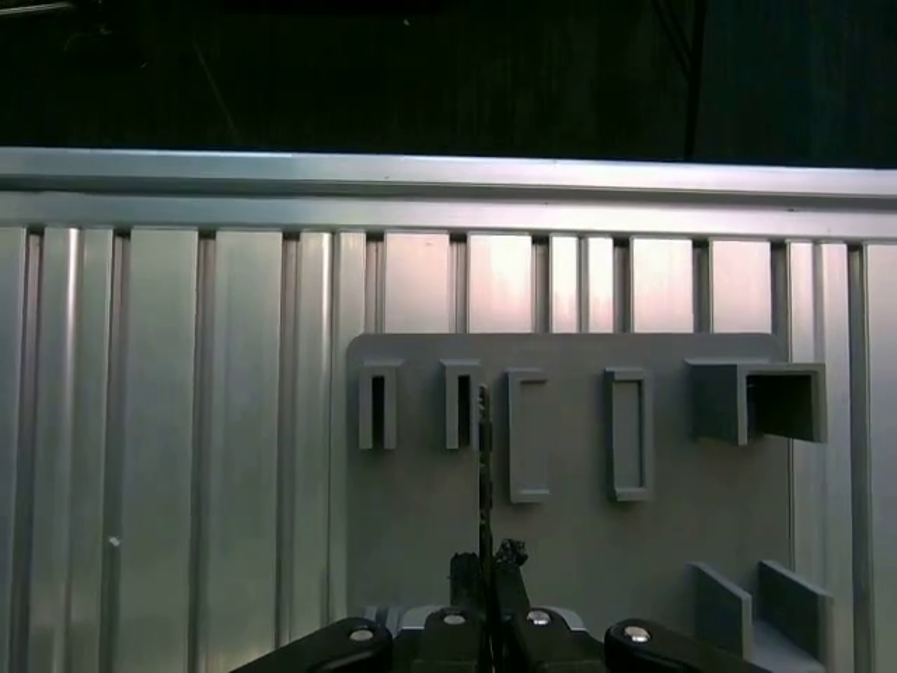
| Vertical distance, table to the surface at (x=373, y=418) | 2.1 cm |
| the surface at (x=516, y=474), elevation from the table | 1.8 cm |
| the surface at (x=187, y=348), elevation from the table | 0.0 cm |
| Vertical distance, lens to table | 26.1 cm |
